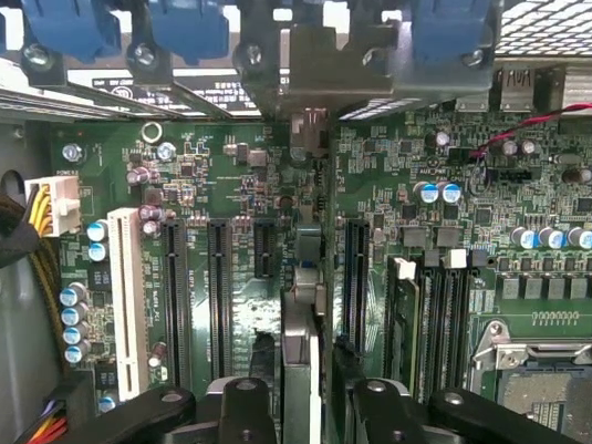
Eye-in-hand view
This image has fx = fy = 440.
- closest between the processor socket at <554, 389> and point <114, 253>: point <114, 253>
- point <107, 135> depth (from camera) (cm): 18.6
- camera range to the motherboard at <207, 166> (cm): 19.1
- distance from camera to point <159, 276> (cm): 19.7
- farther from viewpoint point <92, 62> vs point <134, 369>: point <134, 369>
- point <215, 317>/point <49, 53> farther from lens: point <215, 317>
